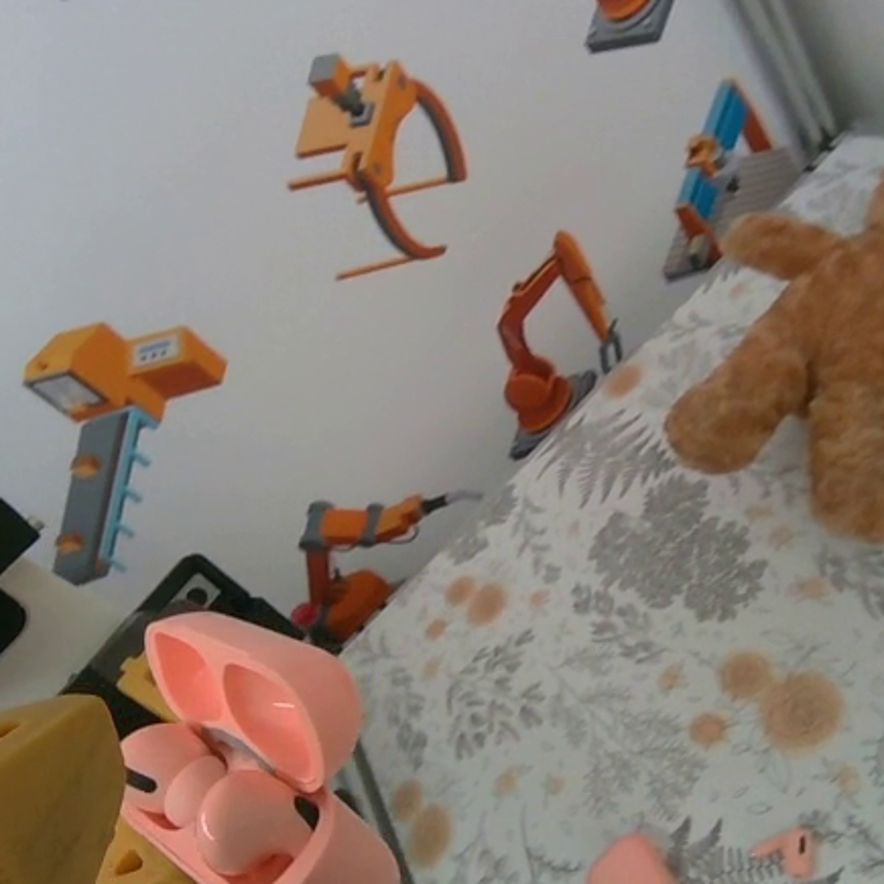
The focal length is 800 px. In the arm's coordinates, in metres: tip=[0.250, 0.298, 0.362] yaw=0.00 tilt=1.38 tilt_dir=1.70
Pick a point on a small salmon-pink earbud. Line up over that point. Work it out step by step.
Small salmon-pink earbud: pixel (255, 815)
Where the gripper would land: below the picture
Gap right in the picture ≈ -0.055 m
Gap up in the picture ≈ 0.008 m
Picture right, in the arm's axes = (cos(yaw), sin(yaw)) = (cos(0.00), sin(0.00)) = (1.000, 0.000)
Picture up, in the arm's axes = (-sin(yaw), cos(yaw)) = (0.000, 1.000)
Move = gap right · picture right + gap up · picture up = -0.055 · (1.000, 0.000) + 0.008 · (0.000, 1.000) = (-0.055, 0.008) m
Target = tip + move = (0.250, 0.298) + (-0.055, 0.008) = (0.195, 0.306) m
Length of the move = √((-0.055)² + 0.008²) = 0.056 m
Lined up before moving (within 0.02 m)? 0.056 ≥ 0.02, so no
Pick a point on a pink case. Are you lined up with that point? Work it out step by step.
Pink case: pixel (230, 677)
Where the gripper would land: below the picture
Gap right in the picture ≈ -0.060 m
Gap up in the picture ≈ 0.030 m
Picture right, in the arm's axes = (cos(yaw), sin(yaw)) = (cos(0.00), sin(0.00)) = (1.000, 0.000)
Picture up, in the arm's axes = (-sin(yaw), cos(yaw)) = (0.000, 1.000)
Move = gap right · picture right + gap up · picture up = -0.060 · (1.000, 0.000) + 0.030 · (0.000, 1.000) = (-0.060, 0.030) m
Target = tip + move = (0.250, 0.298) + (-0.060, 0.030) = (0.190, 0.328) m
Length of the move = √((-0.060)² + 0.030²) = 0.067 m
Lined up (within 0.02 m)? 0.067 ≥ 0.02, so no
